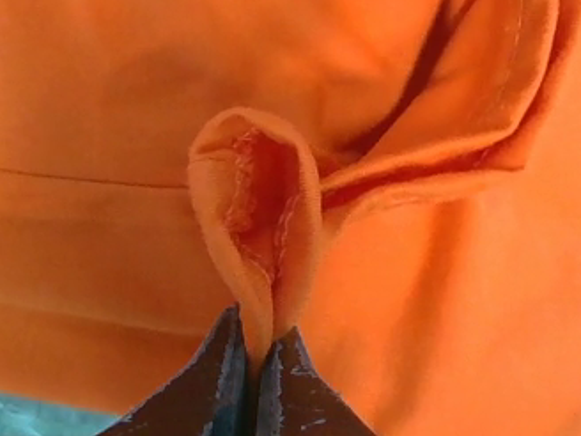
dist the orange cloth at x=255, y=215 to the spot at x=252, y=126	1.8 cm.
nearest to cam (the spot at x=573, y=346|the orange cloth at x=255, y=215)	The orange cloth at x=255, y=215.
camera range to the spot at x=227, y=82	16.3 cm.
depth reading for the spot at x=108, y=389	16.6 cm.
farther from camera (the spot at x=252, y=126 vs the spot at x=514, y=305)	The spot at x=514, y=305.
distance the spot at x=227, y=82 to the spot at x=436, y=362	8.9 cm.
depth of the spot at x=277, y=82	16.6 cm.
